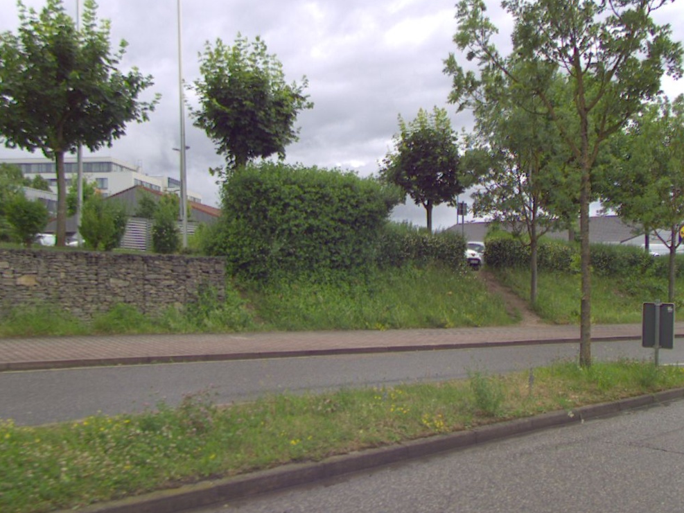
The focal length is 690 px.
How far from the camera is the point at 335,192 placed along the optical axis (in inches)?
723

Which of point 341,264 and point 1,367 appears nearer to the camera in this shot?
point 1,367

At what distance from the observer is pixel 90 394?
7.59 metres

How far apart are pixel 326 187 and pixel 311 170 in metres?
0.61

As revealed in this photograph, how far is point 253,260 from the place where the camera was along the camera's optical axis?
1737 cm

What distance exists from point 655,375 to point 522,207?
48.3ft

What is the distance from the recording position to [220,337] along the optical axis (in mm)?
13086

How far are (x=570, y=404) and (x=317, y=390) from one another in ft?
9.92

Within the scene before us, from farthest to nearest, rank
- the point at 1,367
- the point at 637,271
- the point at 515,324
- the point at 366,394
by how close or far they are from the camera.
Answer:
the point at 637,271
the point at 515,324
the point at 1,367
the point at 366,394

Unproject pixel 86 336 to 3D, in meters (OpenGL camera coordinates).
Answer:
(-4.54, -1.37, -12.10)

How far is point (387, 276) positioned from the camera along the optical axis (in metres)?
20.3

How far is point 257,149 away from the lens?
1840cm

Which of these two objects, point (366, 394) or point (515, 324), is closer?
point (366, 394)

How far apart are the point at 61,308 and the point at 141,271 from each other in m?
1.83

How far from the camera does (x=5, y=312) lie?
40.8 ft

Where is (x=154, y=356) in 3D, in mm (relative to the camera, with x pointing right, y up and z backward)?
(-2856, -1457, -10328)

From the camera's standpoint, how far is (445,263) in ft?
76.1

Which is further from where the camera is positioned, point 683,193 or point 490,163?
point 683,193

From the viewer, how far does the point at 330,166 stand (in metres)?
18.4

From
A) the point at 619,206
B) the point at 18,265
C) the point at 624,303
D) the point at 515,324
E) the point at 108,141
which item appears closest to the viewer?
the point at 18,265

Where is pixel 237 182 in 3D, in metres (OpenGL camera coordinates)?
(-2.71, 1.82, -17.82)

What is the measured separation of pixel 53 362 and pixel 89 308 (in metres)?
4.37

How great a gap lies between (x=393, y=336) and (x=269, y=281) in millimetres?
3838
